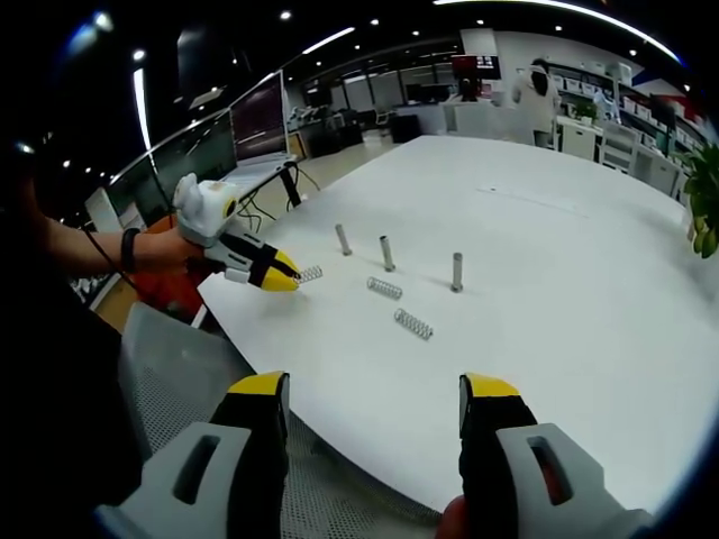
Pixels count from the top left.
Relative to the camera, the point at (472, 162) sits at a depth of 658mm.
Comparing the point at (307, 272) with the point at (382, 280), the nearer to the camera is the point at (382, 280).
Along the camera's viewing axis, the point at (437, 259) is 356mm out.
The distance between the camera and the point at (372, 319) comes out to 302mm.
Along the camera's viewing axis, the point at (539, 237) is 338mm out.
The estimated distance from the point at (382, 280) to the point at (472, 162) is 576mm.
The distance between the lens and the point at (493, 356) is 223mm.
